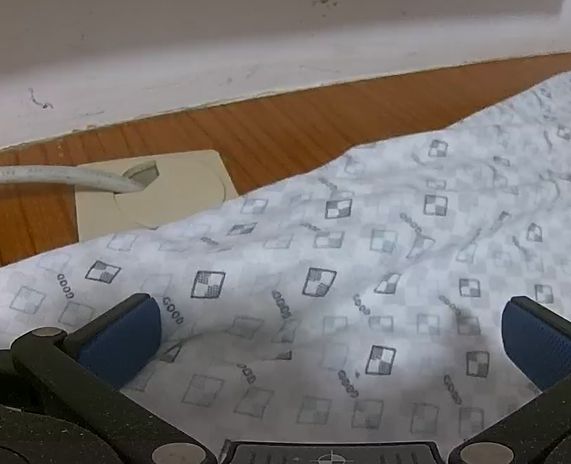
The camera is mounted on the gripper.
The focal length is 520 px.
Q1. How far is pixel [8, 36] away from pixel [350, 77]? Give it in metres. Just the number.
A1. 0.200

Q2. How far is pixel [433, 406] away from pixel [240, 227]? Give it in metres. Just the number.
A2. 0.089

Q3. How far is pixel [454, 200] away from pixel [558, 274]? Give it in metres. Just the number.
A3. 0.056

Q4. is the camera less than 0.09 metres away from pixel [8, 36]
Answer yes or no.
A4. No.

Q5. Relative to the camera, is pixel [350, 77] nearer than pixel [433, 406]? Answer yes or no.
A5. No.

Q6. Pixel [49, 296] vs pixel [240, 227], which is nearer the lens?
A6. pixel [49, 296]

